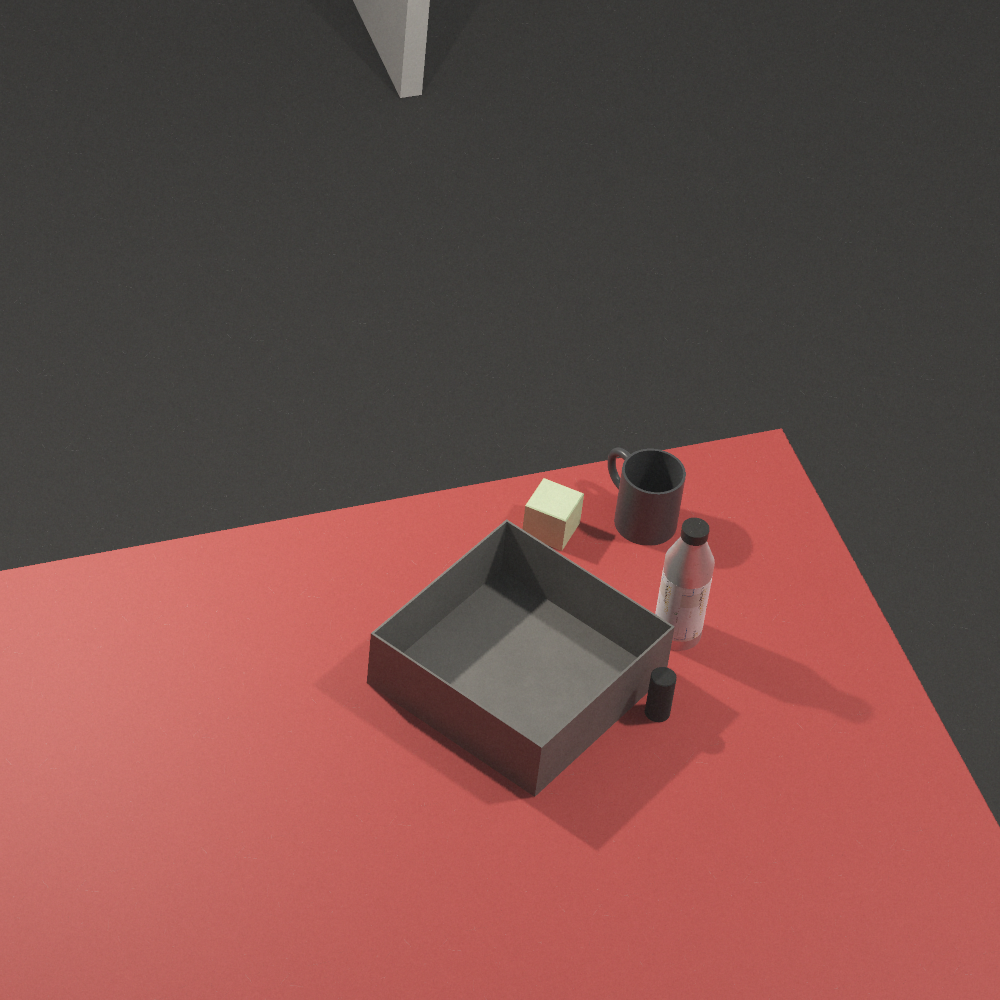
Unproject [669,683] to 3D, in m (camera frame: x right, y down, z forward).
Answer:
(0.181, 0.196, 3.600)

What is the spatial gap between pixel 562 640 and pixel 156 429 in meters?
1.380

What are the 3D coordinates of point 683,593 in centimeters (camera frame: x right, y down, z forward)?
(19.9, 10.1, 365.0)

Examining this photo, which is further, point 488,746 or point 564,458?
point 564,458

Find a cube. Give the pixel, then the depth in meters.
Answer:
(553, 513), 3.777 meters

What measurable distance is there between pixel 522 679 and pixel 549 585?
0.126 metres

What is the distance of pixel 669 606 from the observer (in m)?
3.673

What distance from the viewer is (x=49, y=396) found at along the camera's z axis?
4.966m

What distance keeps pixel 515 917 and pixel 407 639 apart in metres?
0.375

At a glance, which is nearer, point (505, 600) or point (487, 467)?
point (505, 600)

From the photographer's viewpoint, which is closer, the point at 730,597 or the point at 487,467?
the point at 730,597

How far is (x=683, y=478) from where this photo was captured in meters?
3.785

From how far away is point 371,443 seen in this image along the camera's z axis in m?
4.954

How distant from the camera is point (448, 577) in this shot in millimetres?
3670

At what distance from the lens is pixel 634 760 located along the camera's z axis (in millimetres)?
3600

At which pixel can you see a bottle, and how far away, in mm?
(686, 584), 3639 mm

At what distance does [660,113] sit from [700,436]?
0.756 m

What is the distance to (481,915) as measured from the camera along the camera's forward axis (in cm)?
343.8

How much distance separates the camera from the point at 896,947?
3.454 m
